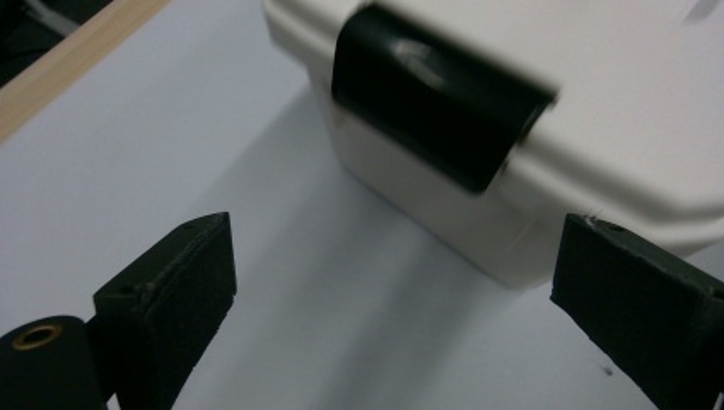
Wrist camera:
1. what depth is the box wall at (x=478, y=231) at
19.0 cm.
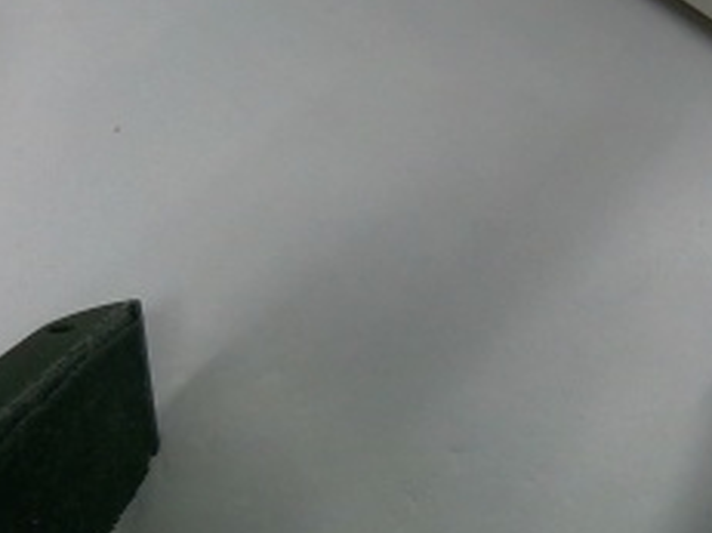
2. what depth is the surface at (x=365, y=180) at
11.8 cm.
